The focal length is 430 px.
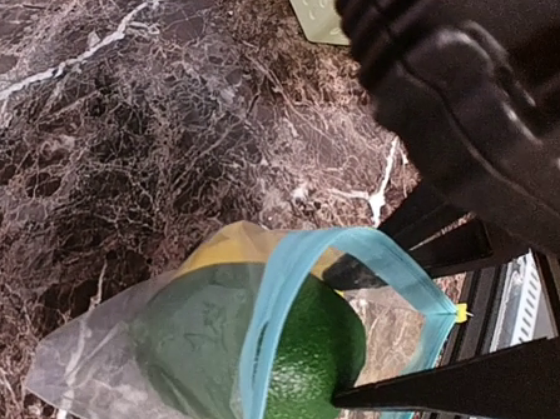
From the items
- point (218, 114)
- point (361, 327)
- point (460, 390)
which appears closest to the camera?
point (460, 390)

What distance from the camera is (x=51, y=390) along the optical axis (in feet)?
0.577

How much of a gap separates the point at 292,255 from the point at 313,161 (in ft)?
0.645

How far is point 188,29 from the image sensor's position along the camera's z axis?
0.279 metres

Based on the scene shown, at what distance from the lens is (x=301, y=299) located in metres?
0.128

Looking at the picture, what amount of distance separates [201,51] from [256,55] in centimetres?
4.3

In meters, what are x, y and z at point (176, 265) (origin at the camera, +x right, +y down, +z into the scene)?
(-0.056, 0.031, 0.227)

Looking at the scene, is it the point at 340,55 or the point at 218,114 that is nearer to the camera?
the point at 218,114

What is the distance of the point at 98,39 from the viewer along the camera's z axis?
0.243m

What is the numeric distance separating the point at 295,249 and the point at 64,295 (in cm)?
14.4

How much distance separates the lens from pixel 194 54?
0.901ft

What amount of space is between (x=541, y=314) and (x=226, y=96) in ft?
1.271

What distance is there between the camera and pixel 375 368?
270mm

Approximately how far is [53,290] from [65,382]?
0.153 feet

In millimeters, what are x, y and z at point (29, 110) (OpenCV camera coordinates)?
(-140, -58, 209)

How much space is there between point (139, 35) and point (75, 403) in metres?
0.226

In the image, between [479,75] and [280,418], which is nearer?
[479,75]

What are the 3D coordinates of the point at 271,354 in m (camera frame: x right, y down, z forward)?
(-0.002, 0.031, 0.089)

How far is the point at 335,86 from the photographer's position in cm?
33.0

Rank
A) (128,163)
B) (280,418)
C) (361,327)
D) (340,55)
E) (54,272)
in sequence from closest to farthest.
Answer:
(280,418), (361,327), (54,272), (128,163), (340,55)

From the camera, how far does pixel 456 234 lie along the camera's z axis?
0.502 feet

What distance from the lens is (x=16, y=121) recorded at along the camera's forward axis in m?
0.204

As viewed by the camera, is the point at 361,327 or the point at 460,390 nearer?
the point at 460,390
